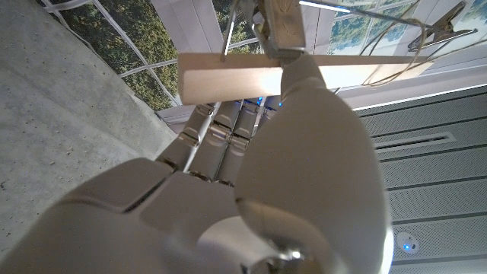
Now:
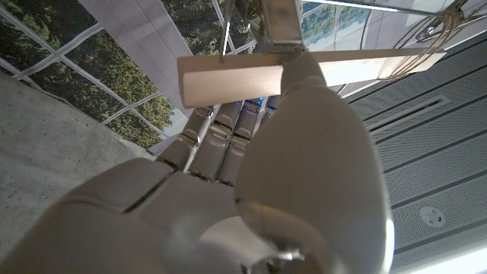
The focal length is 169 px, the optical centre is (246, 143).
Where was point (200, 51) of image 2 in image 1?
[228, 29]
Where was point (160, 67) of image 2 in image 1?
[186, 34]
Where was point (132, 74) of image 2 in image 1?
[157, 34]
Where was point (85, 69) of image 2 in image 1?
[114, 18]
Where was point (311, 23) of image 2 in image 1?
[342, 29]
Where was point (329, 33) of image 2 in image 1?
[357, 43]
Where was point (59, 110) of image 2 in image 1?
[81, 52]
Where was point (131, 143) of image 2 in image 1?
[141, 102]
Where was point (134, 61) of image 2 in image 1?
[162, 22]
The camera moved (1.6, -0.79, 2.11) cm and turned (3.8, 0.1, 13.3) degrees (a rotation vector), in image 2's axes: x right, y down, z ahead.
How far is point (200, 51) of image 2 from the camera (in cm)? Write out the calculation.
In image 1: (228, 29)
Lens distortion: small, but non-square pixels can throw off triangulation
Depth ≈ 50.3 cm
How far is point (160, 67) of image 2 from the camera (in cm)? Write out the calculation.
In image 1: (186, 34)
Lens distortion: small, but non-square pixels can throw off triangulation
Depth ≈ 50.7 cm
